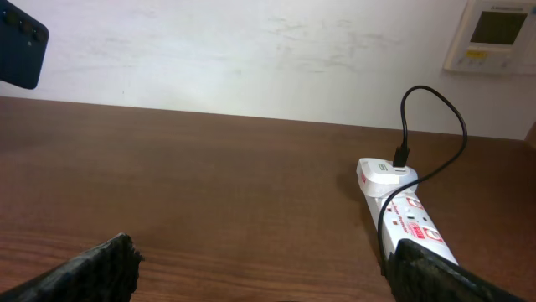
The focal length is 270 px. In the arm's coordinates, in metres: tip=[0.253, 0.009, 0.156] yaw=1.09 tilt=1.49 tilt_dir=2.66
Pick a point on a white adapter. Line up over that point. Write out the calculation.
White adapter: pixel (408, 223)
Spot straight below the gripper: below the picture
Error right in the picture: about 0.172 m
Error up in the picture: about 0.169 m
Picture right, in the arm's axes = (cos(yaw), sin(yaw)) = (cos(1.09), sin(1.09)) = (0.462, 0.887)
Picture up, in the arm's axes = (-sin(yaw), cos(yaw)) = (-0.887, 0.462)
Move = error right * picture right + error up * picture up = 0.172 * (0.462, 0.887) + 0.169 * (-0.887, 0.462) = (-0.070, 0.231) m
Goal = tip + move = (0.253, 0.009) + (-0.070, 0.231) = (0.183, 0.240) m
Distance to move = sqrt((-0.070)^2 + 0.231^2) = 0.241 m
Lined up to begin with (within 0.02 m)? 0.241 >= 0.02, so no
